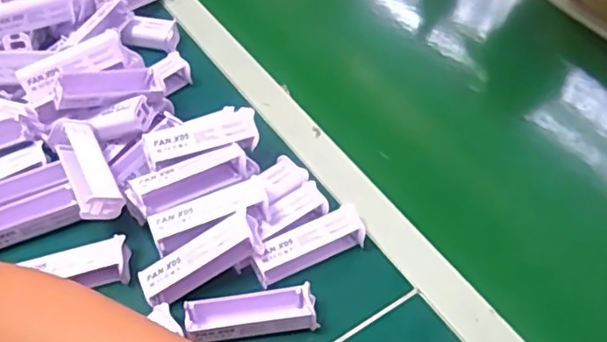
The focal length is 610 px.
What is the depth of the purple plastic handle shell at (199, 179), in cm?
53.5
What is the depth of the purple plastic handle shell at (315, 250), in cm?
52.5
